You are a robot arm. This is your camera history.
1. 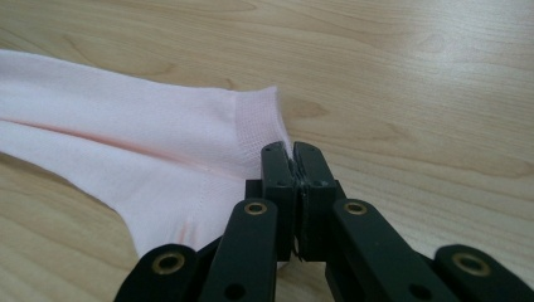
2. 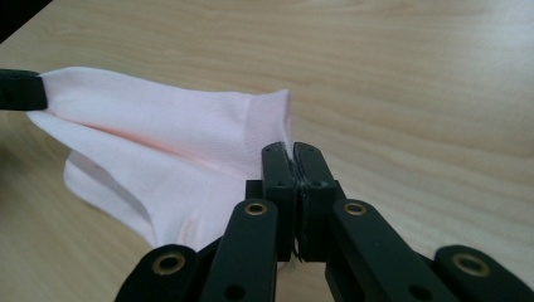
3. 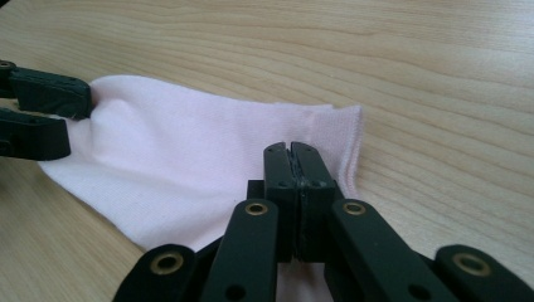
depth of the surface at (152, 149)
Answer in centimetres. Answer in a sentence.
In this image, the depth of the surface at (152, 149) is roughly 13.5 cm.

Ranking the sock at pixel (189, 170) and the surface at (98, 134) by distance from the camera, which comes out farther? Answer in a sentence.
In this photo, of the sock at pixel (189, 170) and the surface at (98, 134), the more distant one is the surface at (98, 134).

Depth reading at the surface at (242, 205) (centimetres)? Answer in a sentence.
The distance from the camera to the surface at (242, 205) is 7.0 cm.

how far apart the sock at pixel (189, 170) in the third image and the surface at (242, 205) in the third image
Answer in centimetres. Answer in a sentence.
The 3D distance between the sock at pixel (189, 170) in the third image and the surface at (242, 205) in the third image comes to 5.6 cm.

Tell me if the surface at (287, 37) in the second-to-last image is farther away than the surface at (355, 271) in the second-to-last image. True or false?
True.

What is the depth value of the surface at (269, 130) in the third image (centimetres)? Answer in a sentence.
The picture puts the surface at (269, 130) in the third image at a depth of 10.9 cm.

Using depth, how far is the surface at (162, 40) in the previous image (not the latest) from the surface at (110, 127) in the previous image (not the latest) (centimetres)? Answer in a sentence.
The segment joining the surface at (162, 40) in the previous image (not the latest) and the surface at (110, 127) in the previous image (not the latest) has a length of 13.8 cm.

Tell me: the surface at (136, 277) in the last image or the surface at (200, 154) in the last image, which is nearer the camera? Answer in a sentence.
Between the surface at (136, 277) in the last image and the surface at (200, 154) in the last image, the one that comes first in depth is the surface at (136, 277) in the last image.

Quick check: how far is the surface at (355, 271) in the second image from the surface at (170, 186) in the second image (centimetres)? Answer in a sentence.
The direct distance between the surface at (355, 271) in the second image and the surface at (170, 186) in the second image works out to 13.5 cm.

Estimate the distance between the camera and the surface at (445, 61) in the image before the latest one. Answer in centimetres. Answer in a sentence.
The estimated depth of the surface at (445, 61) in the image before the latest one from the camera is 17.5 cm.

